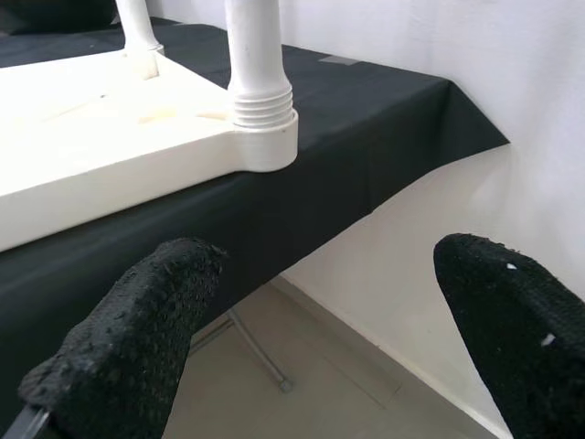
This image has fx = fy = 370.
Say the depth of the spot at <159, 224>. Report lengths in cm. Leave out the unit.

25.1

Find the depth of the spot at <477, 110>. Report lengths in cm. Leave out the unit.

46.2

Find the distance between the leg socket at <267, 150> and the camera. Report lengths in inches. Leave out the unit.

11.2

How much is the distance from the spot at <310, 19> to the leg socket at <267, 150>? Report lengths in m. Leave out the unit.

0.450

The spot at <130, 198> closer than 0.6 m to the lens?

yes

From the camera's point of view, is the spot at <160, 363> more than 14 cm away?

no

